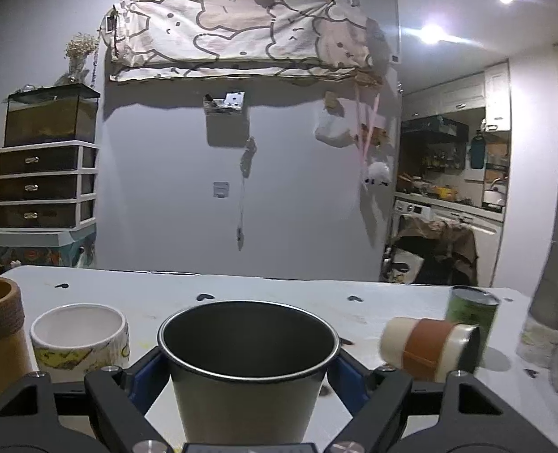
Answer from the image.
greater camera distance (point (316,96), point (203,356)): point (316,96)
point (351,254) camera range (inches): 50
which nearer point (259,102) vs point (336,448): point (336,448)
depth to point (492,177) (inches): 84
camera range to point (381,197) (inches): 49
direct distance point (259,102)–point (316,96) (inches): 8
